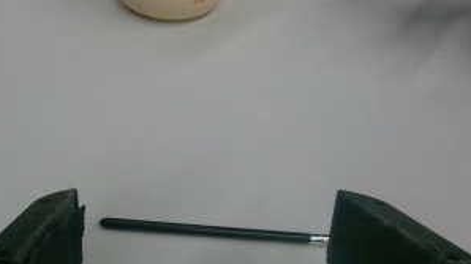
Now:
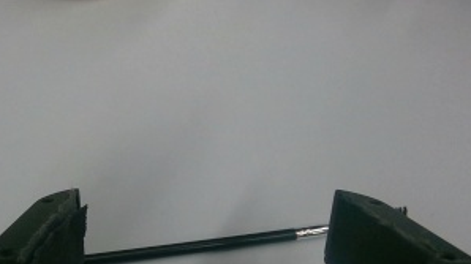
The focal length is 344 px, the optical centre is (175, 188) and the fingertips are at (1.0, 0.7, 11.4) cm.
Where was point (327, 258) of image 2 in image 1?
[329, 258]
